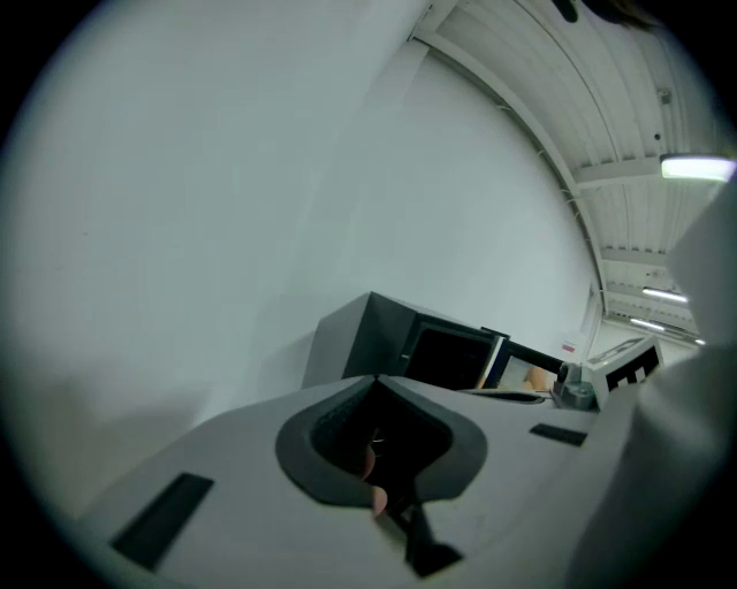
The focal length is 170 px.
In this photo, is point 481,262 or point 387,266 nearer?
point 387,266

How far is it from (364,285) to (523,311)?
1283 millimetres

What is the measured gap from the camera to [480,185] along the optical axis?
795 millimetres

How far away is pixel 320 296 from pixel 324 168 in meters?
0.459

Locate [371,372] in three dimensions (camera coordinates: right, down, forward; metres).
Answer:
(0.006, 0.247, 0.510)

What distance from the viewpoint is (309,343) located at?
619mm

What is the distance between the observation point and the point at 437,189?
0.725 metres

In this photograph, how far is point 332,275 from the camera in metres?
0.607

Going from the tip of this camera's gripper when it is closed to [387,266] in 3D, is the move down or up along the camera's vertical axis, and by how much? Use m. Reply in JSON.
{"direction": "up", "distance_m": 0.164}

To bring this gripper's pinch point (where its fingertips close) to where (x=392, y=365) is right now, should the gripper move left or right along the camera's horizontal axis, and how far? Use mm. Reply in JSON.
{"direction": "right", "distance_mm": 48}

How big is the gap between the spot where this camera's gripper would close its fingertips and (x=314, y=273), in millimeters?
538

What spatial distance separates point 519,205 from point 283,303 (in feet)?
5.021

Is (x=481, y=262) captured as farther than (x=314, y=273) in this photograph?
Yes

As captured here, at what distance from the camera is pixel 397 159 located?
0.646 metres

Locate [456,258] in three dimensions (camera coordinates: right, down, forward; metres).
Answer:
(0.439, -0.174, 0.816)

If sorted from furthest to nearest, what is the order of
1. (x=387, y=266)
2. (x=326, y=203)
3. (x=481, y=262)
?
(x=481, y=262) → (x=387, y=266) → (x=326, y=203)

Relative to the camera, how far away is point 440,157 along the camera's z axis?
2.306 feet

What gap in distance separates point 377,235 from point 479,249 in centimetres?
60.1

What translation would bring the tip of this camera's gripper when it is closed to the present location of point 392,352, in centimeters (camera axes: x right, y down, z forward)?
(5.0, 10.1, 32.0)

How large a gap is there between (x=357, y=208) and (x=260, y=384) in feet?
2.577

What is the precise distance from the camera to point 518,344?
1.418ft

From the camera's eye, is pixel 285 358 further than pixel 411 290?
No

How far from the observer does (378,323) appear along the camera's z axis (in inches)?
22.22

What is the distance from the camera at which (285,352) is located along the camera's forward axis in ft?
1.974

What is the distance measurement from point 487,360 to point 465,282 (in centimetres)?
47.0

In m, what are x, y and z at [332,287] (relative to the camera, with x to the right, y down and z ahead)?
(-0.146, -0.022, 0.670)

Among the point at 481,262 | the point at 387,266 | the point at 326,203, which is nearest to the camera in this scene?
the point at 326,203
